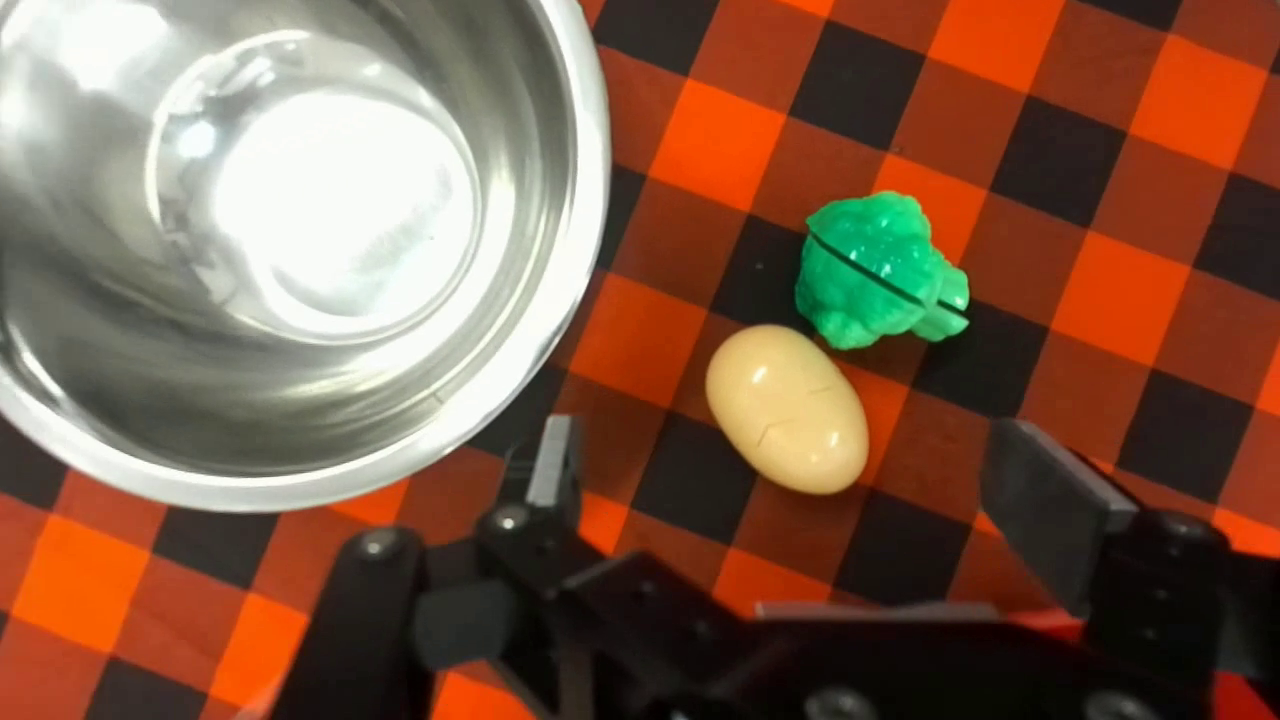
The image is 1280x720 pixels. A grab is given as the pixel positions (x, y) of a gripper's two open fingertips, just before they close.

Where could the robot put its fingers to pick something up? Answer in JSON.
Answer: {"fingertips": [[741, 276], [943, 359]]}

